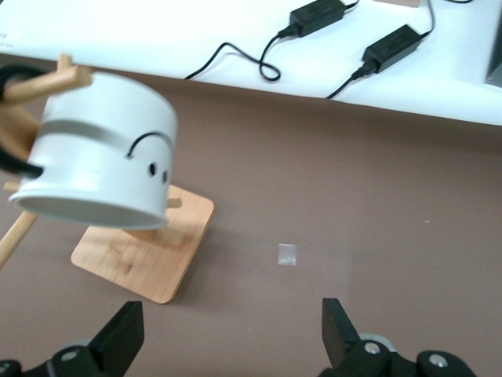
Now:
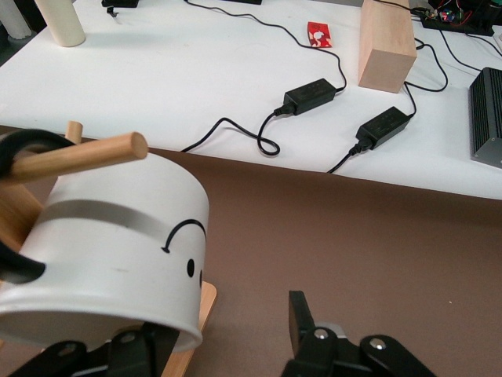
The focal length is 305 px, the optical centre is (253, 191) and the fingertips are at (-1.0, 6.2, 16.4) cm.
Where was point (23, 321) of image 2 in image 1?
[41, 203]
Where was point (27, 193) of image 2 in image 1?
[26, 114]
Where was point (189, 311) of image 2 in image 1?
[151, 200]
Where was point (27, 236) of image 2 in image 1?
[31, 146]
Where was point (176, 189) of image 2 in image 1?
[137, 108]
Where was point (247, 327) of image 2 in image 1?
[240, 235]
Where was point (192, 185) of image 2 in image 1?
[154, 105]
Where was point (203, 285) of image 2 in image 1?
[202, 199]
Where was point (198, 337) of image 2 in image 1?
[160, 219]
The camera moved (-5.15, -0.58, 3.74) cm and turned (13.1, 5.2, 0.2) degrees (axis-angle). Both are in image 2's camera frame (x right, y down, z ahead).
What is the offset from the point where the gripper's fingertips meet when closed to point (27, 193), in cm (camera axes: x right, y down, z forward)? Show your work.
Match in image 1: (26, 114)
Lens distortion: small
Without the rotation = (26, 114) rotated by (-13.1, -5.2, -0.2) degrees = (-12, 183)
Parallax in x = -12 - 27 = -39 px
Pixels from centre = -12 - 253 = -265 px
Depth = (focal length * move right - pixels from centre * move ahead) / parallax = (305 * (-5.15) - (-265) * 3.74) / (-39) = (-1570.75 - (-991.1)) / (-39) = -579.65 / (-39) = 14.9 cm
Right of the camera = (x - centre x) * depth / focal length = (27 - 253) * 14.9 / 305 = -11.0 cm
Down from the camera = (y - centre y) * depth / focal length = (193 - 191) * 14.9 / 305 = 0.1 cm
Offset = (right, down, depth) - fingertips = (-11.0, 0.1, 14.9) - (-1.0, 6.2, 16.4) = (-10.0, -6.1, -1.5) cm
Between the fingers? no
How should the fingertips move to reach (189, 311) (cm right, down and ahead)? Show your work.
Match in image 1: (151, 200)
Lens distortion: small
Without the rotation = (151, 200) rotated by (-13.1, -5.2, -0.2) degrees = (115, 274)
Parallax in x = 115 - 189 = -74 px
Pixels from centre = 115 - 253 = -138 px
Depth = (focal length * move right - pixels from centre * move ahead) / parallax = (305 * (-5.15) - (-138) * 3.74) / (-74) = (-1570.75 - (-516.12)) / (-74) = -1054.63 / (-74) = 14.3 cm
Right of the camera = (x - centre x) * depth / focal length = (189 - 253) * 14.3 / 305 = -3.0 cm
Down from the camera = (y - centre y) * depth / focal length = (311 - 191) * 14.3 / 305 = 5.6 cm
Offset = (right, down, depth) - fingertips = (-3.0, 5.6, 14.3) - (-1.0, 6.2, 16.4) = (-2.0, -0.6, -2.1) cm
Between the fingers? yes
